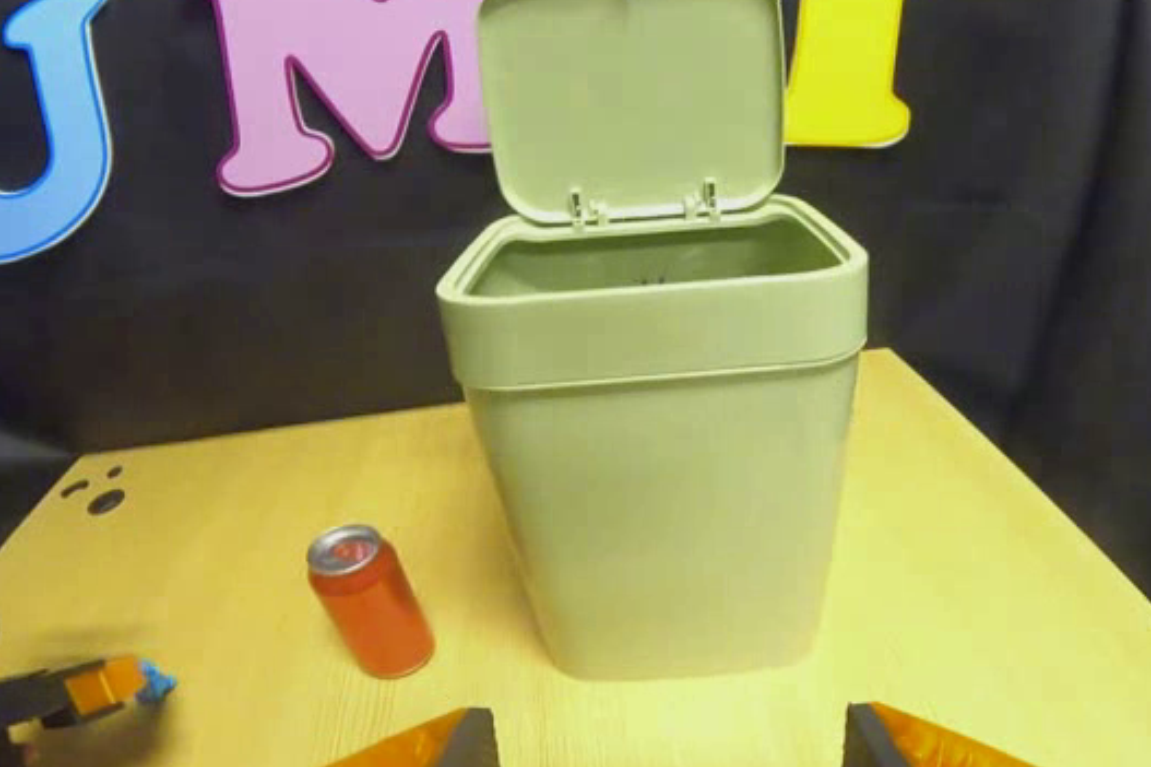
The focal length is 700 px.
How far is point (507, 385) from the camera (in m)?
0.298
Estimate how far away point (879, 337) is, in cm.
78.6
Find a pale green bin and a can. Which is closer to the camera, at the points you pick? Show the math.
Pale green bin: at (651, 302), depth ≈ 27.7 cm
Can: at (361, 586), depth ≈ 38.6 cm
Comparison: 27.7 < 38.6
Closer: pale green bin
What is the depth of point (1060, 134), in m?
0.630
